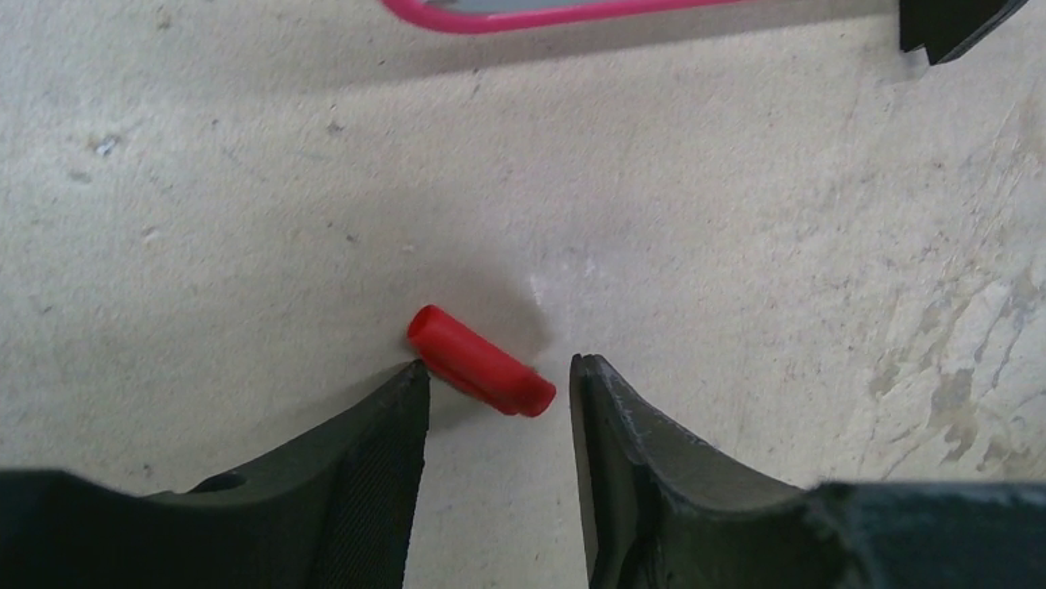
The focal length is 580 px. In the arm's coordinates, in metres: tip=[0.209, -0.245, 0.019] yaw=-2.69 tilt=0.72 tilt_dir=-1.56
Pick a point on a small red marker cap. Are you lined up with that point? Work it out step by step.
Small red marker cap: at (460, 355)
Going straight down, the gripper lands at: (503, 359)
Gap right in the image: about -0.012 m
Gap up in the image: about 0.003 m
Image right, in the arm's axes = (cos(yaw), sin(yaw)) = (cos(-2.69), sin(-2.69)) = (-0.900, -0.436)
Image up, in the arm's axes = (-sin(yaw), cos(yaw)) = (0.436, -0.900)
Move = gap right * image right + gap up * image up = -0.012 * (-0.900, -0.436) + 0.003 * (0.436, -0.900) = (0.012, 0.003) m
Target = tip + move = (0.209, -0.245) + (0.012, 0.003) = (0.221, -0.242) m
Length of the move = sqrt(0.012^2 + 0.003^2) = 0.012 m
Lined up (within 0.02 m)? 0.012 < 0.02, so yes
